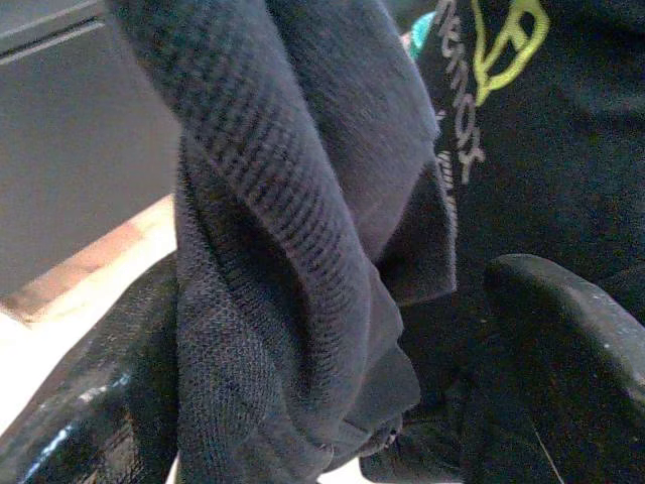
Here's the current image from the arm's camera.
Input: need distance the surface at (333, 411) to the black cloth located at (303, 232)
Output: around 4.1 centimeters
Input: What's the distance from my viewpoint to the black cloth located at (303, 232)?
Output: around 6.0 centimeters
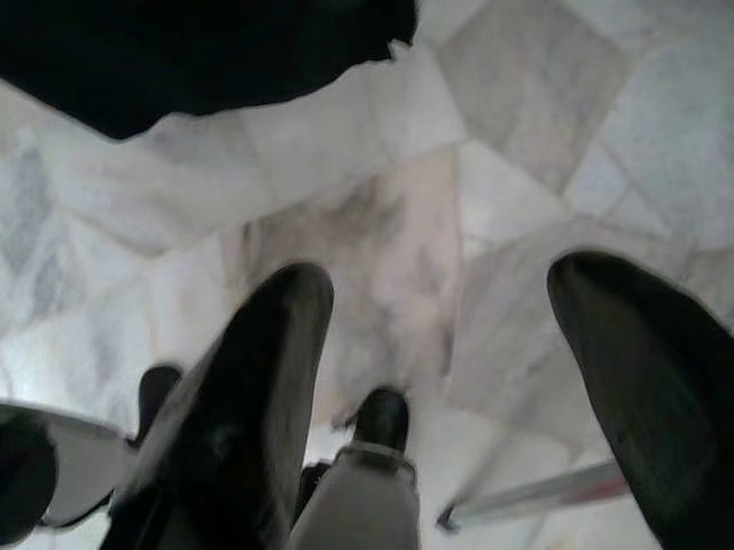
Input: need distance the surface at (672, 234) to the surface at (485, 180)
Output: around 28.0 centimeters
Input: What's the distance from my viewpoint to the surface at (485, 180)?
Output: around 68.3 centimeters
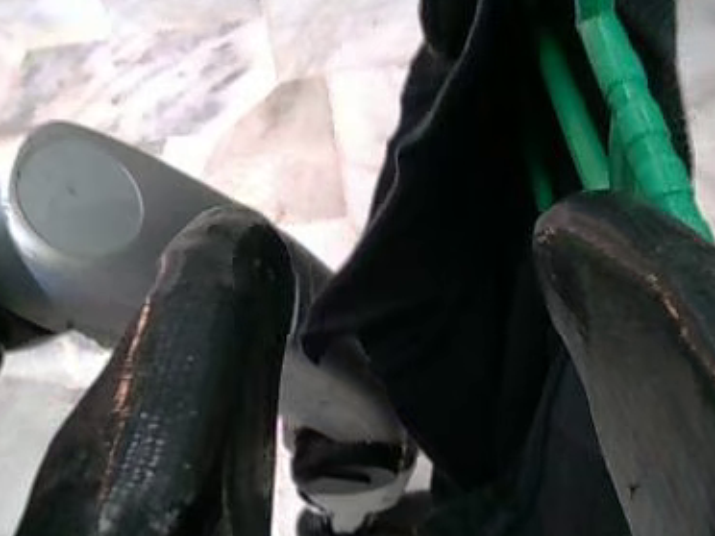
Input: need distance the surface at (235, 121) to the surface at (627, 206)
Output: around 114.6 centimeters
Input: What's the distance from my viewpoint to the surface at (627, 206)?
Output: around 8.4 centimeters
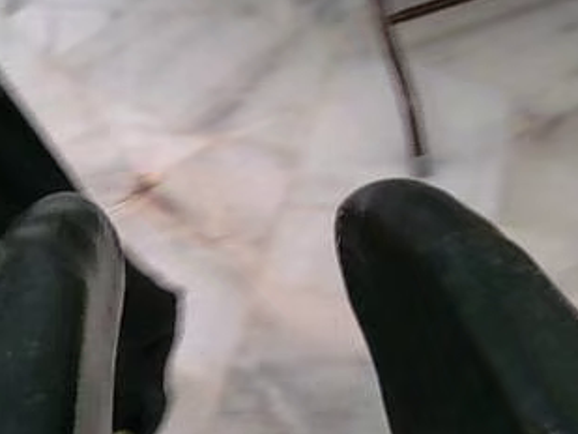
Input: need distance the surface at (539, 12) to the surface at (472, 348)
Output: around 111.1 centimeters
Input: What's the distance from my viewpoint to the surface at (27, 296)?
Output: around 6.5 centimeters
